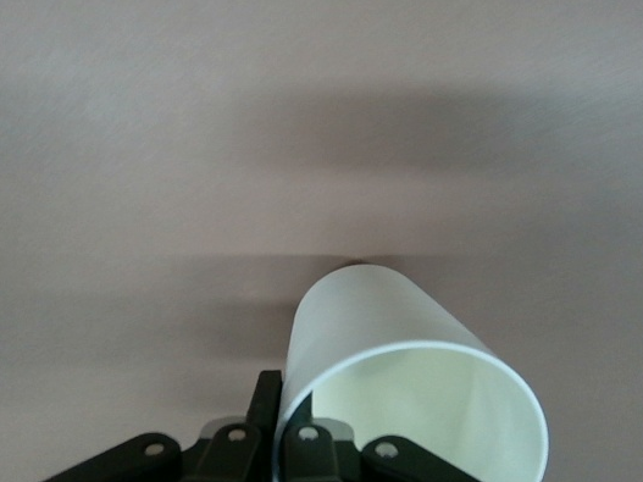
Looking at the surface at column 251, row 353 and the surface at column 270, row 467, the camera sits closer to the surface at column 270, row 467.
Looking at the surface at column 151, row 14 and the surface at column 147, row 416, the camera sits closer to the surface at column 151, row 14.
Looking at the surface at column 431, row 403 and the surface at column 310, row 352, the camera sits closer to the surface at column 310, row 352.
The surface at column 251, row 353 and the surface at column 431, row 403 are 0.084 m apart.
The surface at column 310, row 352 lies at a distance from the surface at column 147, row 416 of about 0.133 m.
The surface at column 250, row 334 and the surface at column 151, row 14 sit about 0.140 m from each other.
